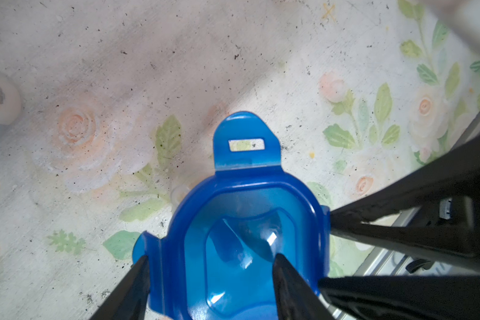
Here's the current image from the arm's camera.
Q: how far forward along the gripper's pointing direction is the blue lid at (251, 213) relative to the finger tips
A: Something like 1.6 cm.
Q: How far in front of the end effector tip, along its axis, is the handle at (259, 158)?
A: 2.7 cm from the fingertips.
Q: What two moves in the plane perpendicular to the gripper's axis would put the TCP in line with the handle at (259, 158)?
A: It's 2.3 cm to the right and 4.0 cm up in the gripper's frame.
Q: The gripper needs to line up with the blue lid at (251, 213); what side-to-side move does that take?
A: 1.9 cm to the right, approximately.
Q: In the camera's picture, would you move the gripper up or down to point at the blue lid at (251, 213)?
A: The gripper should go up.
